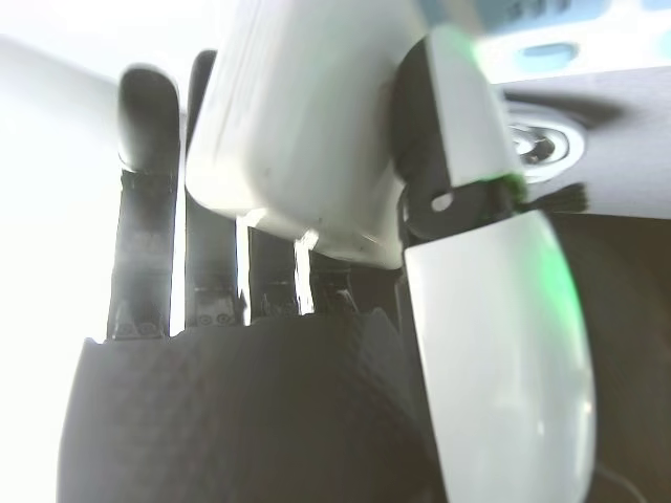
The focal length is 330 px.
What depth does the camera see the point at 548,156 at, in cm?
21.8 cm.
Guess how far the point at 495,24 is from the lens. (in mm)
102 mm.
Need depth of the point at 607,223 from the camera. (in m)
0.486 m.
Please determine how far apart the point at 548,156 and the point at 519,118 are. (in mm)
49 mm.
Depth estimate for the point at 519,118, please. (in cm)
18.7 cm.
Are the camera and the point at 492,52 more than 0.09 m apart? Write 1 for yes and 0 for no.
1
